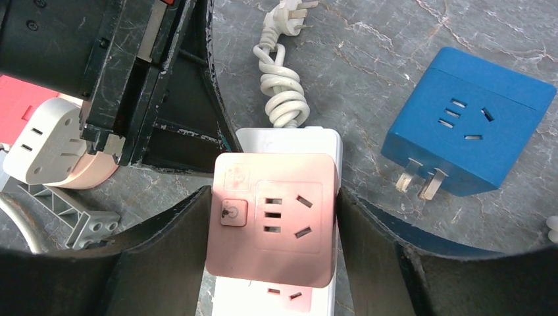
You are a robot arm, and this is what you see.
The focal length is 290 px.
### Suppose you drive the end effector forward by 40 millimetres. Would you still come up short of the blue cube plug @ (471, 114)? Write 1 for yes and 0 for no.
0

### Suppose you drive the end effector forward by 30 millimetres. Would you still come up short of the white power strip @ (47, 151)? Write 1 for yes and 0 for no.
1

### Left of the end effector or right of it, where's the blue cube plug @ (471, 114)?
right

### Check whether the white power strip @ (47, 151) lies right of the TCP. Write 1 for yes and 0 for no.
0

